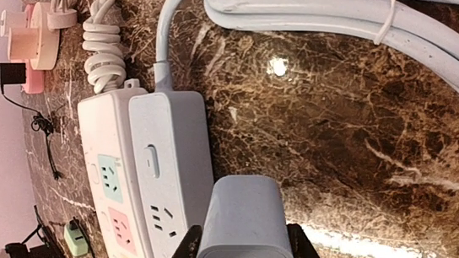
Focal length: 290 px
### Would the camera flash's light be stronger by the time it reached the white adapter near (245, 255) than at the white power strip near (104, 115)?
Yes.

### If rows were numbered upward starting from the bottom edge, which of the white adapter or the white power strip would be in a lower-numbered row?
The white adapter.

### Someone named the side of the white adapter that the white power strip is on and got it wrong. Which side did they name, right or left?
Right.

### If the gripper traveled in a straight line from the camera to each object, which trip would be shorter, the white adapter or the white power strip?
The white adapter.

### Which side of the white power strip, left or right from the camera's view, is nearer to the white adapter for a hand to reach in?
Right.

